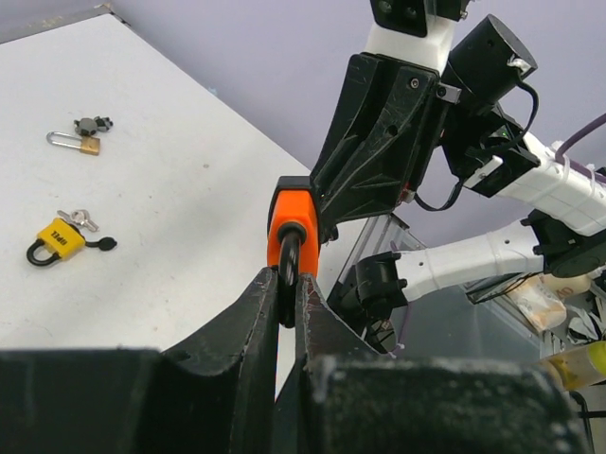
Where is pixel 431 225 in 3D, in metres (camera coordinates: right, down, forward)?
(0.284, -0.003, 0.905)

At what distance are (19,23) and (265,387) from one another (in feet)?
2.96

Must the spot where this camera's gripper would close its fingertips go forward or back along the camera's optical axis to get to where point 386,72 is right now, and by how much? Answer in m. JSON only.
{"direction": "forward", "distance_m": 0.125}

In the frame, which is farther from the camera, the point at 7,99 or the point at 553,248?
the point at 7,99

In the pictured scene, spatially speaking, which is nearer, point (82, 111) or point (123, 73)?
point (82, 111)

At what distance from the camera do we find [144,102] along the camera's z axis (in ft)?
2.51

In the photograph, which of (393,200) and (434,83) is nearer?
(434,83)

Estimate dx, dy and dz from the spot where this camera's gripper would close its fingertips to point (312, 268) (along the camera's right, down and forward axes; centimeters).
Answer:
(0.9, -0.3, 1.1)

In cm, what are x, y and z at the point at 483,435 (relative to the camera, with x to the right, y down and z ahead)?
(1.3, 1.5, 3.0)

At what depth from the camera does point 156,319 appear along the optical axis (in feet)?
1.82

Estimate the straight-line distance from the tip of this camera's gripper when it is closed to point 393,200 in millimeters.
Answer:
169

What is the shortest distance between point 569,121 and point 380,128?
63.0cm

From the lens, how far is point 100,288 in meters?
0.54

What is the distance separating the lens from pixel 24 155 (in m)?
0.59

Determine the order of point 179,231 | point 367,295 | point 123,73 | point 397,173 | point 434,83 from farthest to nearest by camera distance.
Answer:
1. point 123,73
2. point 179,231
3. point 367,295
4. point 397,173
5. point 434,83

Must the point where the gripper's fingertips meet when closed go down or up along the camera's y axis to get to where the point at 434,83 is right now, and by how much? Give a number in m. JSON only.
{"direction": "up", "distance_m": 0.112}

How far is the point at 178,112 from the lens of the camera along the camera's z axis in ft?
2.60

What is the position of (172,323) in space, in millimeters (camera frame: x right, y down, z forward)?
(-180, 133, 564)

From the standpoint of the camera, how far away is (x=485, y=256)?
0.56 meters

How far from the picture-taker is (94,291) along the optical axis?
0.54 meters

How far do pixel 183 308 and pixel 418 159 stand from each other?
417 millimetres

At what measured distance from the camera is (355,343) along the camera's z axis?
0.08 meters

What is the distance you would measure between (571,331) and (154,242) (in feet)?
8.94

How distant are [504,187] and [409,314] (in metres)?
0.45

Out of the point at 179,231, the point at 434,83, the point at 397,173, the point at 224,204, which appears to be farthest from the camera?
the point at 224,204

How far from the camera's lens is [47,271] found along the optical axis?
1.709 feet

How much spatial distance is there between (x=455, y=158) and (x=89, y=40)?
2.465ft
